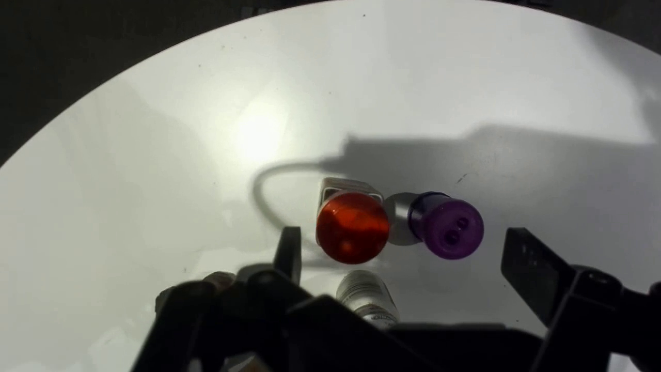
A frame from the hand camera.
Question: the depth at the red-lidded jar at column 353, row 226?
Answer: 218 mm

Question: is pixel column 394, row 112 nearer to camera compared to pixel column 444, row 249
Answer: No

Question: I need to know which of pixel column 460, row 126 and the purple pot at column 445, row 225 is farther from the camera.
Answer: Pixel column 460, row 126

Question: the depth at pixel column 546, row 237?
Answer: 338 mm

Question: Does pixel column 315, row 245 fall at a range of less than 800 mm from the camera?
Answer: Yes

